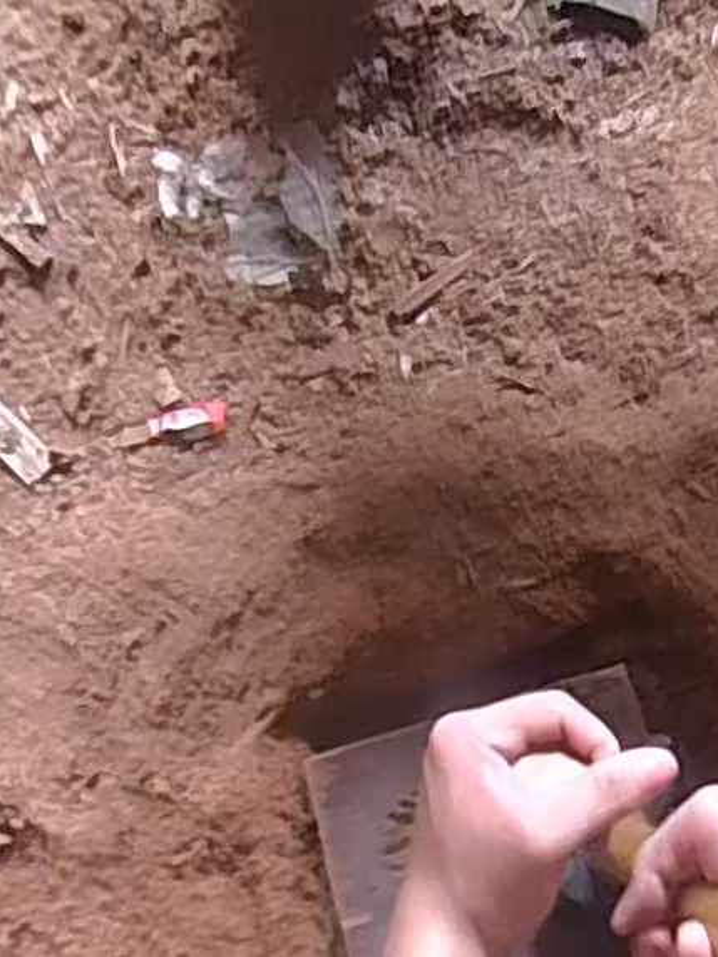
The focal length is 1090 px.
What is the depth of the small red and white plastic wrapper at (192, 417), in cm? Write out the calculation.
Edges: (148, 431), (228, 414)
Physical size ≈ 4.9 cm
Size in the image = √((228 − 148)² + (431 − 414)²) = 82 px
Distance from the camera = focal length × physical size / size in the image = 1090 × 4.9 / 82 = 65.1 cm
